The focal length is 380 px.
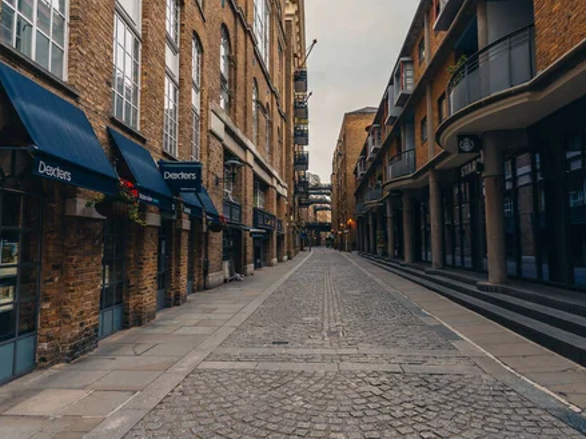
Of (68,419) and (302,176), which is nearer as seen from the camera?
(68,419)

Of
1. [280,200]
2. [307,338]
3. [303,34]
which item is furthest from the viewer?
[303,34]

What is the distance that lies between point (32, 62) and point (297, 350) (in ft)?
18.6

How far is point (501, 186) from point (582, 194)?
2.17 meters

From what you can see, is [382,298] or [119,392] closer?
[119,392]

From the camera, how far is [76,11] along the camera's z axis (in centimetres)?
636

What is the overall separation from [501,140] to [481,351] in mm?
6456

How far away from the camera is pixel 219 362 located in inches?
232

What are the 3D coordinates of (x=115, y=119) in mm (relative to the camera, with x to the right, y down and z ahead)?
(-3376, -1923, 7547)

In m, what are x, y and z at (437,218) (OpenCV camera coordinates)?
(6.16, -0.06, 15.77)

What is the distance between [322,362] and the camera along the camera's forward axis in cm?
573

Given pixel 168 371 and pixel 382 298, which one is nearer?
pixel 168 371

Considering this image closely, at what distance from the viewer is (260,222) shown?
24.0 meters

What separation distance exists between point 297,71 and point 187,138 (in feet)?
125

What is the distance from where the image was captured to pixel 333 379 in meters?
4.99

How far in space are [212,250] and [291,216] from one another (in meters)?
28.0

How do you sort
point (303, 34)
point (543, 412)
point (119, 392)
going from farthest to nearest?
point (303, 34)
point (119, 392)
point (543, 412)

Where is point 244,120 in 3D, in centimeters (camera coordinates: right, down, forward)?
(-254, -535, 2077)

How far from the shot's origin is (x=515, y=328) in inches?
276

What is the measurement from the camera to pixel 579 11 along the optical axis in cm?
640

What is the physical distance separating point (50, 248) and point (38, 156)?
181 cm

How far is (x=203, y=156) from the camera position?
1383 cm

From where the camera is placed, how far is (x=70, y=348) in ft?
19.8
